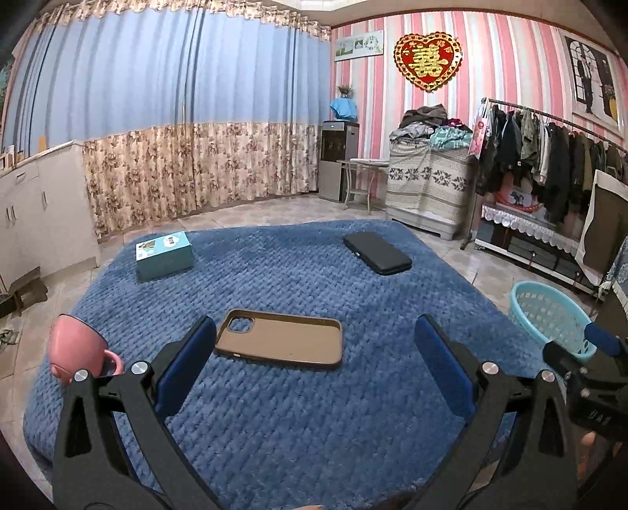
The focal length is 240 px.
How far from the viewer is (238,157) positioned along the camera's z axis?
248.2 centimetres

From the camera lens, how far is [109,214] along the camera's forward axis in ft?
5.458

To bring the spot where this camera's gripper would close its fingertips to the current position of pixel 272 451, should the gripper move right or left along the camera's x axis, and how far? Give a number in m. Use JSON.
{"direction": "left", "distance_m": 0.035}

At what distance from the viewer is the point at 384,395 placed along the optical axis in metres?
0.208

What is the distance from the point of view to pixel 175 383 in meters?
0.064

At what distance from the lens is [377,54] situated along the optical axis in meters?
2.241

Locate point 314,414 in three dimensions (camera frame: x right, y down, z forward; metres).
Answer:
(0.001, 0.155, 0.189)

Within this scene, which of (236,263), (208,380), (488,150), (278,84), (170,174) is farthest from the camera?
(278,84)

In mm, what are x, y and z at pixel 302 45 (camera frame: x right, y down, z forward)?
(-149, -2663, 2320)

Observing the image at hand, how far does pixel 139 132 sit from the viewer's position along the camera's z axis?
1.606 metres

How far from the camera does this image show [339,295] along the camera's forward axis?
364mm

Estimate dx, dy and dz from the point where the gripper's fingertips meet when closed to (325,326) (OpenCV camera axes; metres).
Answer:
(0.015, 0.064, 0.171)

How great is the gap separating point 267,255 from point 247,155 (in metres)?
2.434

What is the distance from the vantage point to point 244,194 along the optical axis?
2.724 m

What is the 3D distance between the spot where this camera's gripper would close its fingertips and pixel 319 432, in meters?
0.135

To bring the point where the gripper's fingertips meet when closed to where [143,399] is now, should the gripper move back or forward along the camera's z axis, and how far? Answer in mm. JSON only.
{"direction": "back", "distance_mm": 84}

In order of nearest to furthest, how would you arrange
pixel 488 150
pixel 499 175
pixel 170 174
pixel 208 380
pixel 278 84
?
pixel 208 380
pixel 488 150
pixel 499 175
pixel 170 174
pixel 278 84

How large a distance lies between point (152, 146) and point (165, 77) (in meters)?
0.709

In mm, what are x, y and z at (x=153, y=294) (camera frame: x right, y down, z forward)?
(-264, 74, 329)

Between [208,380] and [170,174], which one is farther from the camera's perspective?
[170,174]

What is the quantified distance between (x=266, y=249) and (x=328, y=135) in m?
2.802

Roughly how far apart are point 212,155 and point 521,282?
8.688 feet

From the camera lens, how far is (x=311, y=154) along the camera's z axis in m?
3.081

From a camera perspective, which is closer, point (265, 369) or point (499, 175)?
point (265, 369)

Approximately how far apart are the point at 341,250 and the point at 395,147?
2.033m

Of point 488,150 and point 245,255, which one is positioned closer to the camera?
point 245,255

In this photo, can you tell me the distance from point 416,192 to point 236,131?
1.974 meters
